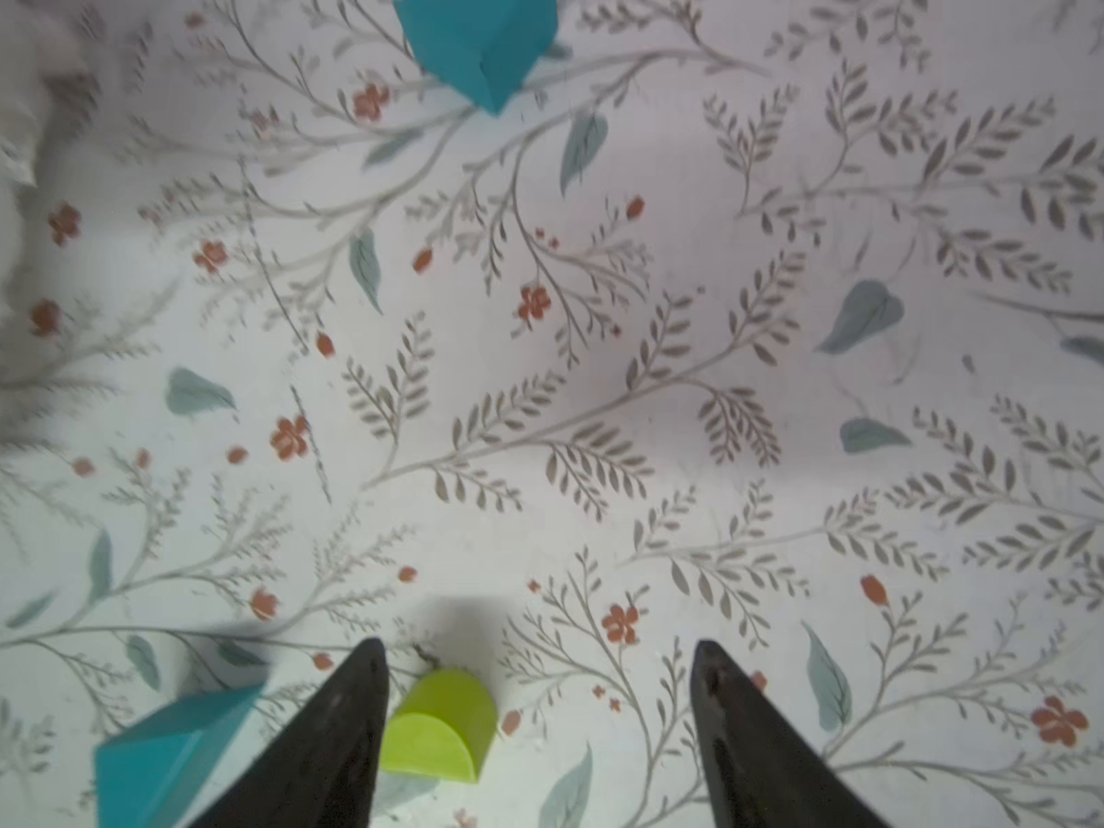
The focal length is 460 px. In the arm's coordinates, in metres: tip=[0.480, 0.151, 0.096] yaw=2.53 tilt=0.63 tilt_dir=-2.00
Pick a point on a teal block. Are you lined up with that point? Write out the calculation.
Teal block: pixel (156, 763)
Going straight down, the gripper lands at: (568, 590)
Gap right in the image ~ -0.134 m
Gap up in the image ~ -0.050 m
Image right, in the arm's axes = (cos(yaw), sin(yaw)) = (cos(2.53), sin(2.53)) = (-0.819, 0.574)
Image up, in the arm's axes = (-sin(yaw), cos(yaw)) = (-0.574, -0.819)
Move = gap right * image right + gap up * image up = -0.134 * (-0.819, 0.574) + (-0.050) * (-0.574, -0.819) = (0.138, -0.036) m
Goal = tip + move = (0.480, 0.151) + (0.138, -0.036) = (0.618, 0.115) m
Distance to move = sqrt(0.138**2 + (-0.036)**2) = 0.143 m
Lined up (within 0.02 m)? 0.143 >= 0.02, so no
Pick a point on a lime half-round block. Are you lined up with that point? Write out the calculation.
Lime half-round block: pixel (441, 726)
Going straight down, the gripper lands at: (568, 590)
Gap right in the image ~ -0.036 m
Gap up in the image ~ -0.032 m
Image right, in the arm's axes = (cos(yaw), sin(yaw)) = (cos(2.53), sin(2.53)) = (-0.819, 0.574)
Image up, in the arm's axes = (-sin(yaw), cos(yaw)) = (-0.574, -0.819)
Move = gap right * image right + gap up * image up = -0.036 * (-0.819, 0.574) + (-0.032) * (-0.574, -0.819) = (0.048, 0.006) m
Goal = tip + move = (0.480, 0.151) + (0.048, 0.006) = (0.528, 0.157) m
Distance to move = sqrt(0.048**2 + 0.006**2) = 0.048 m
Lined up (within 0.02 m)? 0.048 >= 0.02, so no
